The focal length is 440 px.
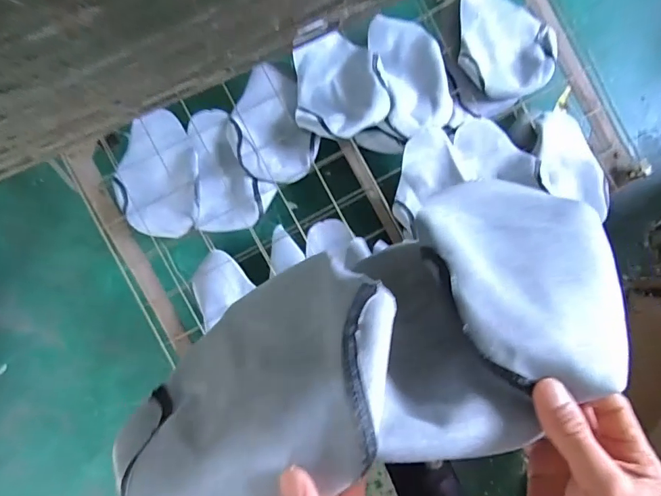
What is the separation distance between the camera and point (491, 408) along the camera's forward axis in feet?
0.972

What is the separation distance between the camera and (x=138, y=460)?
0.302 metres

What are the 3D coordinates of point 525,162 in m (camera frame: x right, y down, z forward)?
(0.450, -0.197, 1.035)

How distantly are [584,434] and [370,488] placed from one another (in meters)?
1.061

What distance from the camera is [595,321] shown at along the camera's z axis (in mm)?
328

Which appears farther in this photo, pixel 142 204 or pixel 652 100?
pixel 652 100

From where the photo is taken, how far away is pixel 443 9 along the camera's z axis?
1.090 metres

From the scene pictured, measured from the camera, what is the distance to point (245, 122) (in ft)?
3.375

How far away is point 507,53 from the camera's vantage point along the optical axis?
1.076 m

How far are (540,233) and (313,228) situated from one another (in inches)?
27.63

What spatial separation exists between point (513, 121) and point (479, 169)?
15.9 centimetres

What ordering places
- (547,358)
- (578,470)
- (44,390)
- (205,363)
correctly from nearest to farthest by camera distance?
(578,470)
(547,358)
(205,363)
(44,390)

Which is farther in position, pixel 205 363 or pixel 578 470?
pixel 205 363

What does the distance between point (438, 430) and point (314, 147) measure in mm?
850

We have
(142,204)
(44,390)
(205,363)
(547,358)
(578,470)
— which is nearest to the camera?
(578,470)

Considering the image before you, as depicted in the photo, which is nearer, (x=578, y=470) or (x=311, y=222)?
(x=578, y=470)

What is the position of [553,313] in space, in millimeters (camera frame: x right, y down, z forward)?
(159, 47, 319)

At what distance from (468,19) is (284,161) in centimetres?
55.6

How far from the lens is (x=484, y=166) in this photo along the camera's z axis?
106.4 cm

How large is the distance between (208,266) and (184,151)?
10.90 inches

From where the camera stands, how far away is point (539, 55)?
1.065m

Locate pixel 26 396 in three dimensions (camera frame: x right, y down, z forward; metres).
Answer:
(-0.822, 0.399, 1.172)

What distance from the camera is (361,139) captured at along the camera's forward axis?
107.5 centimetres
